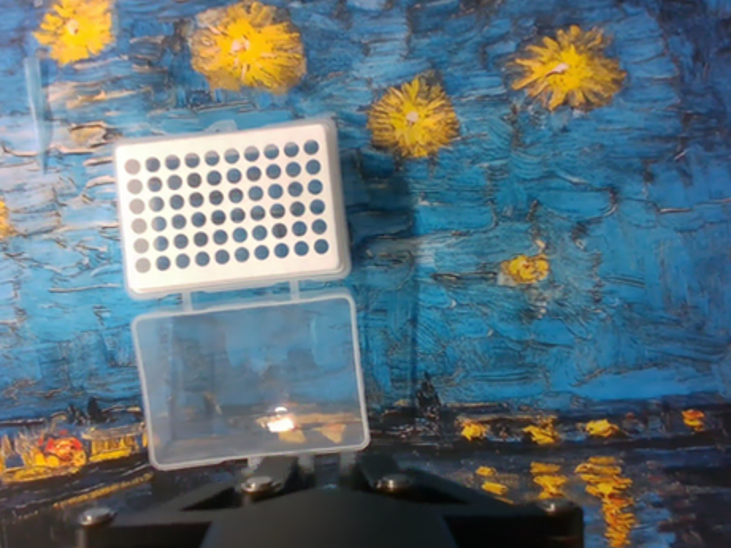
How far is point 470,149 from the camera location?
1.392 ft

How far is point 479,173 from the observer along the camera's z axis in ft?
1.39

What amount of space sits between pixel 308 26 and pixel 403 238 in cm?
13.9

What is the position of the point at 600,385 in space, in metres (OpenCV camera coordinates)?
(0.136, 0.065, 0.421)

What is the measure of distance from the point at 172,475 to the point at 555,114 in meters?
0.31

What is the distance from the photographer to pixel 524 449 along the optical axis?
42.1 cm

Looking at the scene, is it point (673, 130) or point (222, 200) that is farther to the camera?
point (673, 130)

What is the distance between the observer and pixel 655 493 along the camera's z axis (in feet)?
1.38

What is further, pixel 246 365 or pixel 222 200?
pixel 246 365

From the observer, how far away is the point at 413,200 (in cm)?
42.2

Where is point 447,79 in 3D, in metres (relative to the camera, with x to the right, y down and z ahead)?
(0.049, -0.115, 0.425)

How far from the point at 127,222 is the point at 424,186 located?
16.8cm

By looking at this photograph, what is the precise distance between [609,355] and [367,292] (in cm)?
14.5

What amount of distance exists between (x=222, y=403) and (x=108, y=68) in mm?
211

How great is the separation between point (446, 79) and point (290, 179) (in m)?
0.12

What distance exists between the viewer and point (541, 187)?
42.3 centimetres

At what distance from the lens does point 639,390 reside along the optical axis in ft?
1.38

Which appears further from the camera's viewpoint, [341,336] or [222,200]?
[341,336]

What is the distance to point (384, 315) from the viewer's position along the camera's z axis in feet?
1.39

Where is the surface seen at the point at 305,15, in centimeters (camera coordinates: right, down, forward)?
(-3.6, -15.5, 42.6)

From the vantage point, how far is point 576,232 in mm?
423
